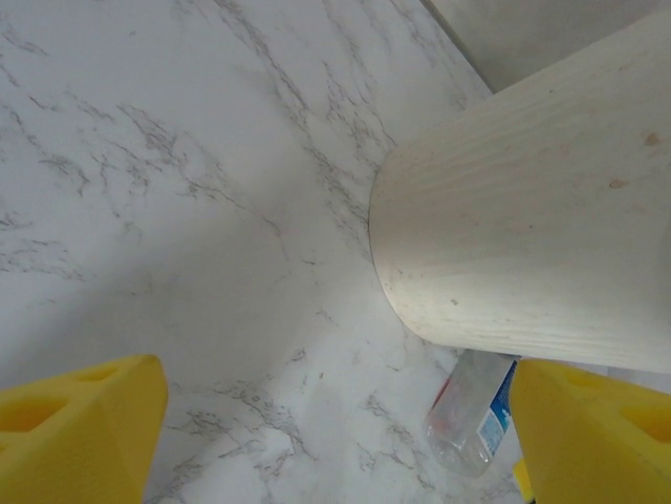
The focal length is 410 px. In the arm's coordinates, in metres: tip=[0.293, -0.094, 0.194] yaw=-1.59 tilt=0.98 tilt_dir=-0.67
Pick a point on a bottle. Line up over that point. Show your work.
Bottle: at (469, 420)
Spot straight below the gripper: (121, 349)
Gap right in the image ≈ 0.261 m
Gap up in the image ≈ -0.058 m
Image right, in the arm's axes = (cos(yaw), sin(yaw)) = (cos(-1.59), sin(-1.59)) = (-0.019, -1.000)
Image up, in the arm's axes = (-sin(yaw), cos(yaw)) = (1.000, -0.019)
Move = gap right × image right + gap up × image up = 0.261 × (-0.019, -1.000) + (-0.058) × (1.000, -0.019) = (-0.063, -0.260) m
Target = tip + move = (0.293, -0.094) + (-0.063, -0.260) = (0.230, -0.354) m
Length of the move = √((-0.063)² + (-0.260)²) = 0.268 m
Already lined up (within 0.02 m)? 0.268 ≥ 0.02, so no
